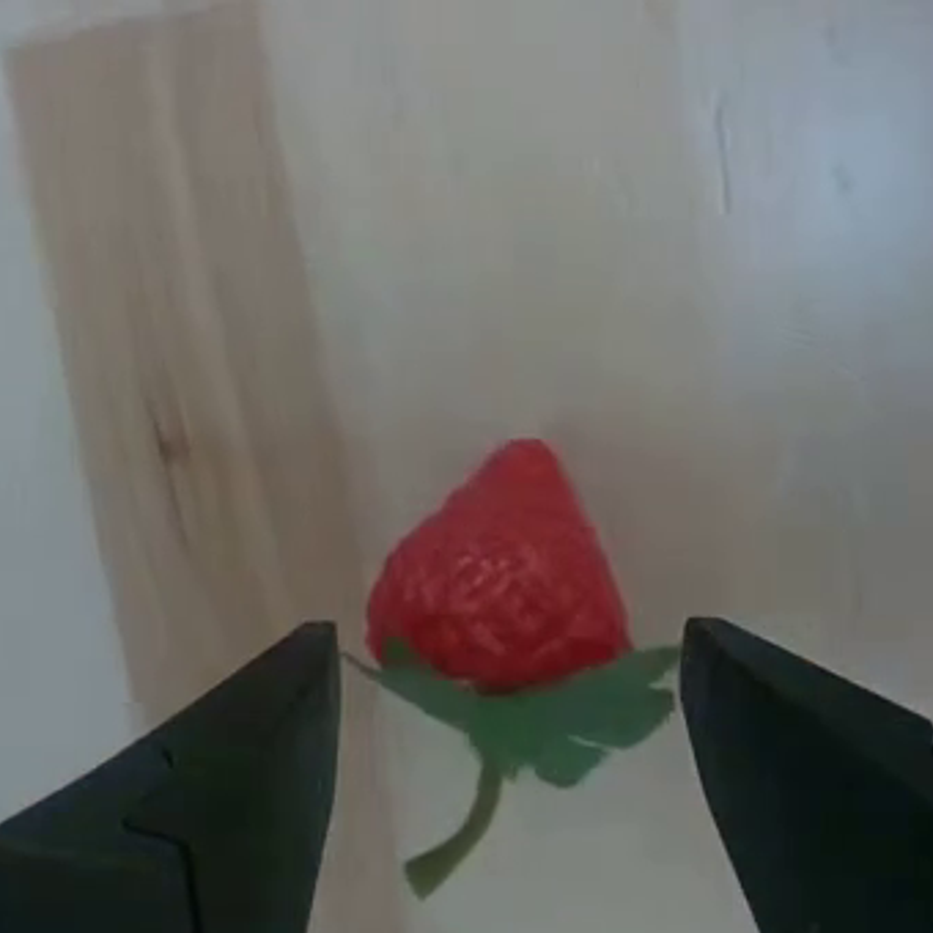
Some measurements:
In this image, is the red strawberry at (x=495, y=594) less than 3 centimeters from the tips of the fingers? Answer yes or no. yes
